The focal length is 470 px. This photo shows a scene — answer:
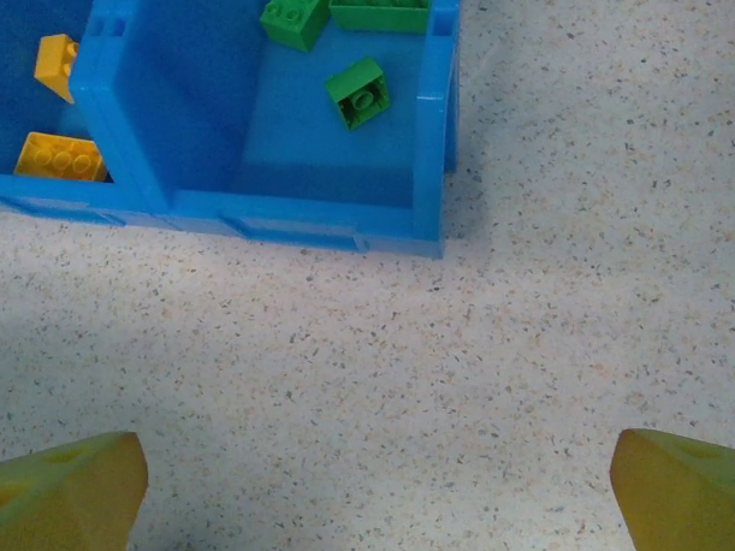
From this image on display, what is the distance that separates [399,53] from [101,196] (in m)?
0.20

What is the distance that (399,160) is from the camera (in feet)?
0.93

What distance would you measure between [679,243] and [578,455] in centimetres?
12.2

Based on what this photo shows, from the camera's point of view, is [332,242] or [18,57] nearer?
[332,242]

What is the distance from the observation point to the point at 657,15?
0.28m

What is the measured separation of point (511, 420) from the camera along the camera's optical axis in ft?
0.79

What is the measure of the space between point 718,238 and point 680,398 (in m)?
0.09

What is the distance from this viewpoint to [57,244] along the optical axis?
0.32m

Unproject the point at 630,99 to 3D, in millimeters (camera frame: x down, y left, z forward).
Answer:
(-101, -151, 267)

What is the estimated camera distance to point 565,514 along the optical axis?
225 mm

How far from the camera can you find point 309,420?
0.26 meters

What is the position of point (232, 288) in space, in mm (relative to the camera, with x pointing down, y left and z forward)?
(8, 83, 289)

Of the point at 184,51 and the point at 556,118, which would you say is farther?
the point at 556,118

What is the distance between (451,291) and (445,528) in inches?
4.80

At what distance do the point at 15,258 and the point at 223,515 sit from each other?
0.23 m

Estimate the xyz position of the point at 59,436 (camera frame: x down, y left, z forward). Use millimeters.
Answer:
(100, 191, 289)

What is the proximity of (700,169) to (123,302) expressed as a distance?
1.144 feet

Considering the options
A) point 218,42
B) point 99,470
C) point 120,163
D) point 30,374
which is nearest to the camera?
point 99,470

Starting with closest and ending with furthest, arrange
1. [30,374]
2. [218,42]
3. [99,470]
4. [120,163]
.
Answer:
[99,470] → [120,163] → [218,42] → [30,374]

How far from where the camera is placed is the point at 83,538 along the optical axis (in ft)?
0.25

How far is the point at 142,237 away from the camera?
1.019 ft

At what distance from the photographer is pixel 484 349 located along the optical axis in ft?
0.82

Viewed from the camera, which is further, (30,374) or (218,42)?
(30,374)
